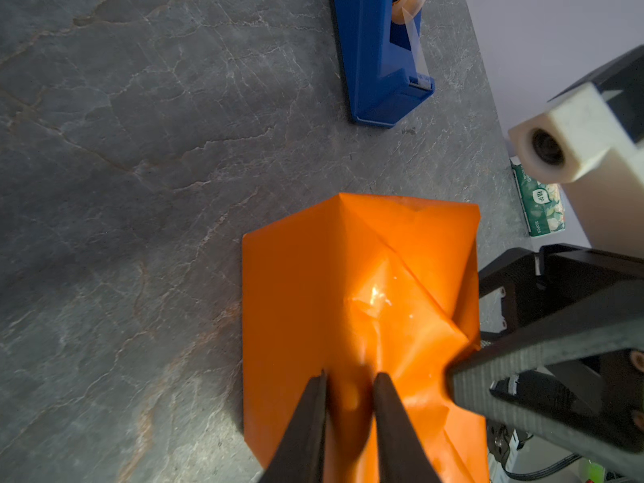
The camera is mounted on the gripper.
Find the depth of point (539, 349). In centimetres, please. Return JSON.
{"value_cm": 9.5}
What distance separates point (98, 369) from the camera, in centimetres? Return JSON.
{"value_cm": 15.8}
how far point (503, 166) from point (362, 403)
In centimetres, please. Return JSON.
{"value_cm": 51.3}
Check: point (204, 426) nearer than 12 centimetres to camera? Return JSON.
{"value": false}
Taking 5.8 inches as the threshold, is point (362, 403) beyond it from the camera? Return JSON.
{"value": false}
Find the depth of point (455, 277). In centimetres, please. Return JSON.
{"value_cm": 10.9}
